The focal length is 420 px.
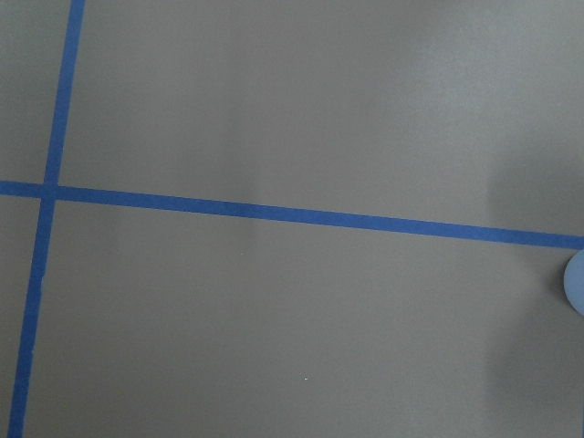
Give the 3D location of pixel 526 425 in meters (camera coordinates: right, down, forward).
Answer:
(0.167, 0.145, 0.301)

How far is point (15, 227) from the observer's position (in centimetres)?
29.8

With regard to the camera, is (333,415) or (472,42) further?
(472,42)

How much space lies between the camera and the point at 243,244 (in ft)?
0.997

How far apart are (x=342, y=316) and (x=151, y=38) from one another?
0.810 feet

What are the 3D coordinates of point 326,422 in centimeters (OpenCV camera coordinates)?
(2.4, 14.0, 29.6)

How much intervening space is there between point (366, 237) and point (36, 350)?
0.797 ft

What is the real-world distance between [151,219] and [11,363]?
0.137m

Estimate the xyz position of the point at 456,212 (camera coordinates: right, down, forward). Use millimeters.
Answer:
(121, -7, 312)

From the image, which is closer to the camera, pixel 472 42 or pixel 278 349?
pixel 278 349

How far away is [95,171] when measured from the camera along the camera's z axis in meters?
0.304

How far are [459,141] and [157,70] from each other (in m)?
0.230

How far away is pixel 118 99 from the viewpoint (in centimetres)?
30.9

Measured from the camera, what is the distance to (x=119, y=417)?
0.951 feet

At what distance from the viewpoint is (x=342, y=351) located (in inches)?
11.82

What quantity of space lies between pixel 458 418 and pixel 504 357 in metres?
0.054

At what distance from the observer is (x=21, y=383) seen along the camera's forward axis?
0.289 metres

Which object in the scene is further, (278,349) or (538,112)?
(538,112)

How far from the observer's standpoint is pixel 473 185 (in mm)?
314

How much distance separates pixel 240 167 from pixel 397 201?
0.385ft

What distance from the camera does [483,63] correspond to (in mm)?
323
